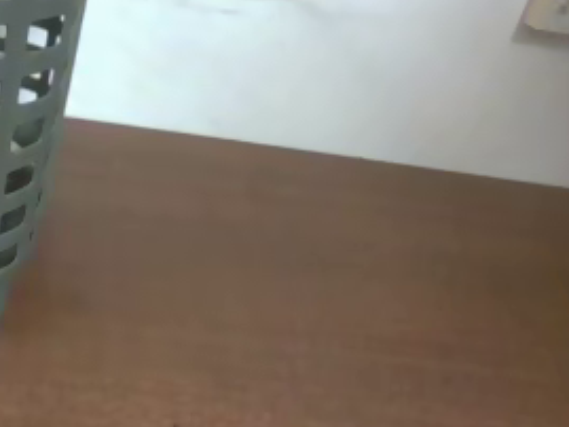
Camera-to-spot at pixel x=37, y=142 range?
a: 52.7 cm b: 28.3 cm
b

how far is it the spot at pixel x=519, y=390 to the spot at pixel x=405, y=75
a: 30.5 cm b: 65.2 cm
a

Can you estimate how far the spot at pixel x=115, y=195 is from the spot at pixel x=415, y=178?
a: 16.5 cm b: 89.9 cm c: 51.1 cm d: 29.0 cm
d

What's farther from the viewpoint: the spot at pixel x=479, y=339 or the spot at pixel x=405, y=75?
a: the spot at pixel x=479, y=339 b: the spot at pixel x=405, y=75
b

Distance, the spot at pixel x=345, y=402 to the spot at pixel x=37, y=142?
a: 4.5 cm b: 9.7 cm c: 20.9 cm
c

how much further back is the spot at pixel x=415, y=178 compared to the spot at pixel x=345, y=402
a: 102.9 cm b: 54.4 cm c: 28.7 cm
c

